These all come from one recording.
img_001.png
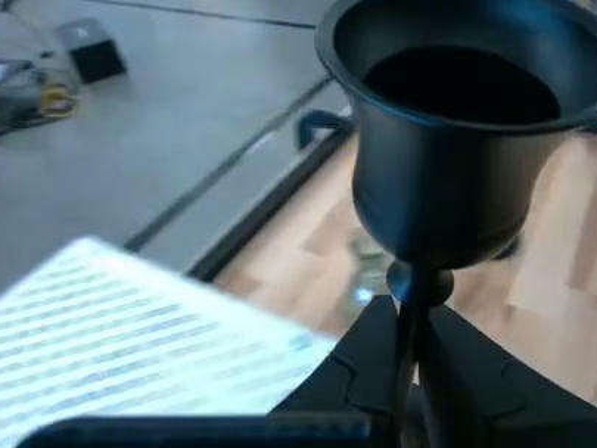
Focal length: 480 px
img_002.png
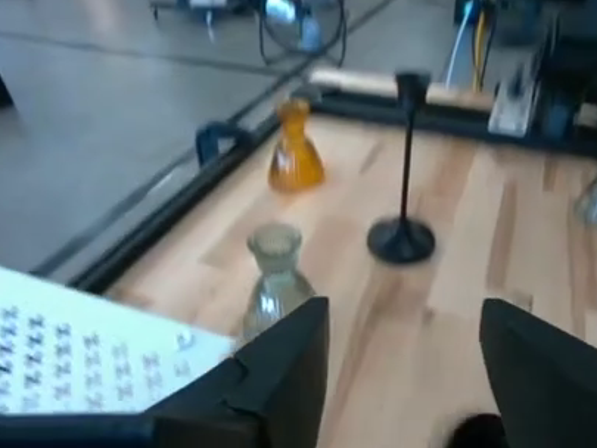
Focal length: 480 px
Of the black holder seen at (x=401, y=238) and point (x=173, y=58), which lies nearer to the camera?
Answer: the black holder seen at (x=401, y=238)
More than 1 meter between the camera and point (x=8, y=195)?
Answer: yes
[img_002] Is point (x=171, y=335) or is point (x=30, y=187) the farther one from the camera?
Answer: point (x=30, y=187)
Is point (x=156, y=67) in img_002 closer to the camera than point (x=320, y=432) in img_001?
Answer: no
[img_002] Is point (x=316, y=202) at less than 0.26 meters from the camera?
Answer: no
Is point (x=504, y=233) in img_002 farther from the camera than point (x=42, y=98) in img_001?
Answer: no
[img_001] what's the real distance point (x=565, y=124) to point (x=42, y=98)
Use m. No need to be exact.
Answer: 3.3 meters
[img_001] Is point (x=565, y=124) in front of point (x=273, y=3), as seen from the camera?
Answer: yes
